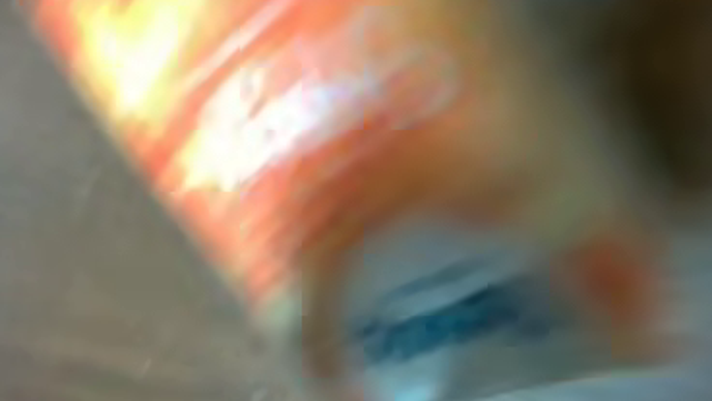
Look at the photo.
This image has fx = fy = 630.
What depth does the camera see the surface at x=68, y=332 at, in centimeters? The depth is 16.0cm.
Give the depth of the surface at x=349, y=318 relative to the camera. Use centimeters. That's 7.9cm.
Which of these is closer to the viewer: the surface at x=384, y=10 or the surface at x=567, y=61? That's the surface at x=384, y=10.
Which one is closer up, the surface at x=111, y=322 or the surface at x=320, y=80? The surface at x=320, y=80 is closest.
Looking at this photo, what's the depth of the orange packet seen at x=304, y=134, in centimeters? Its depth is about 6.9cm.
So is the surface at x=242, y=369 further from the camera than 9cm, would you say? yes
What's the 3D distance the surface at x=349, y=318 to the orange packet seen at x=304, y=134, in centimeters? Roughly 2.4cm.
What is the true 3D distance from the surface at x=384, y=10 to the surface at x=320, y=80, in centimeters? Somewhere around 1.0cm.
